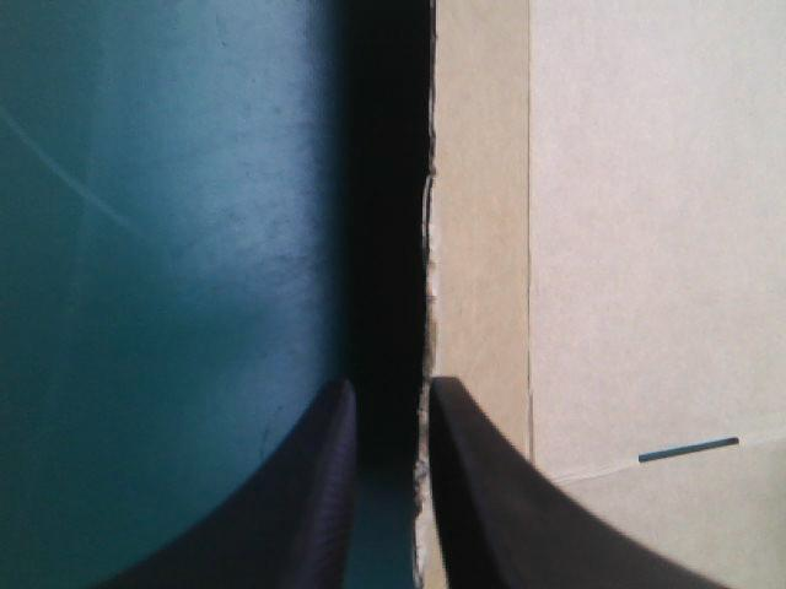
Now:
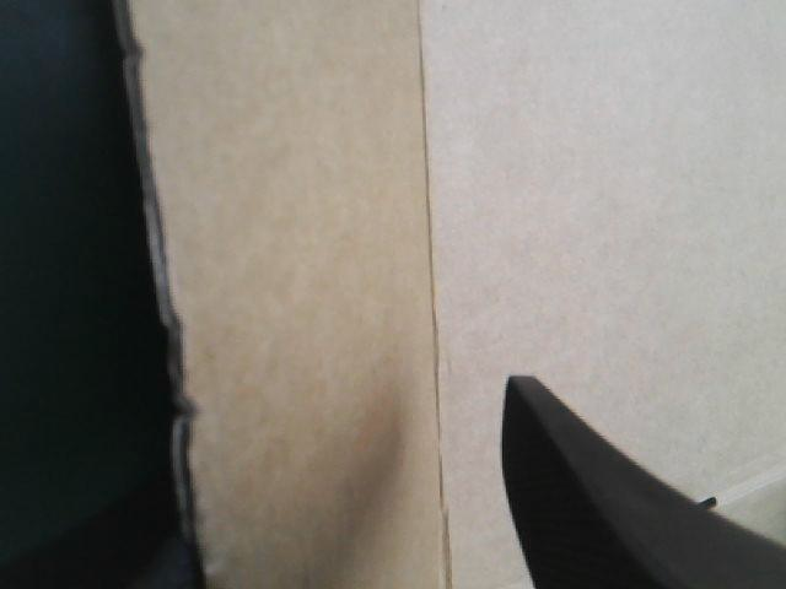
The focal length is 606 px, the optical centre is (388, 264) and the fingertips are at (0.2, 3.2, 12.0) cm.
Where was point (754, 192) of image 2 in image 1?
[752, 204]
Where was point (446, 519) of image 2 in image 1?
[531, 398]
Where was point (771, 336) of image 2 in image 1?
[775, 316]
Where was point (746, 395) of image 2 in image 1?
[758, 358]
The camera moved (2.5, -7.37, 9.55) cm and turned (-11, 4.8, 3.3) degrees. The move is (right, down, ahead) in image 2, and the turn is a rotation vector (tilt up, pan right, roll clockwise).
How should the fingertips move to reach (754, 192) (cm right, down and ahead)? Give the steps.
Same point in image 1: (752, 204)
Lens distortion: small
Corrected for the turn = (752, 204) rotated by (11, -4.8, -3.3) degrees = (692, 69)
Parallax in y = 69 - 192 = -123 px
Pixels from centre = 69 - 264 = -195 px
Depth = (focal length * move down - pixels from centre * move ahead) / parallax = (606 * (-7.37) - (-195) * 9.55) / (-123) = (-4466.22 - (-1862.25)) / (-123) = -2603.97 / (-123) = 21.2 cm
Right of the camera ≈ 12.6 cm
Down from the camera ≈ -2.5 cm
Offset = (right, down, depth) - fingertips = (12.6, -2.5, 21.2) - (0.2, 3.2, 12.0) = (12.4, -5.7, 9.2) cm
Between the fingers? no
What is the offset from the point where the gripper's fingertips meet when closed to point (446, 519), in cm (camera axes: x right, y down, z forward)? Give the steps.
Same point in image 1: (531, 398)
Lens distortion: small
Corrected for the turn = (531, 398) rotated by (11, -4.8, -3.3) degrees = (480, 272)
Parallax in y = 272 - 519 = -247 px
Pixels from centre = 272 - 264 = 8 px
Depth = (focal length * move down - pixels from centre * move ahead) / parallax = (606 * (-7.37) - 8 * 9.55) / (-247) = (-4466.22 - 76.4) / (-247) = -4542.62 / (-247) = 18.4 cm
Right of the camera = (x - centre x) * depth / focal length = (446 - 388) * 18.4 / 606 = 1.8 cm
Down from the camera = (y - centre y) * depth / focal length = (519 - 264) * 18.4 / 606 = 7.7 cm
Offset = (right, down, depth) - fingertips = (1.8, 7.7, 18.4) - (0.2, 3.2, 12.0) = (1.6, 4.5, 6.4) cm
Between the fingers? no
